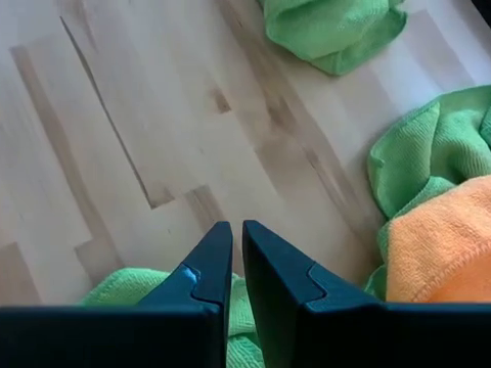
Could the gripper sweep through the whole left half of the photo and hit the orange towel seen at (464, 241)? No
Of the two upright gridlines in a rule-of-thirds overlay, which one, left or right, is more distant from the orange towel seen at (464, 241)? Left
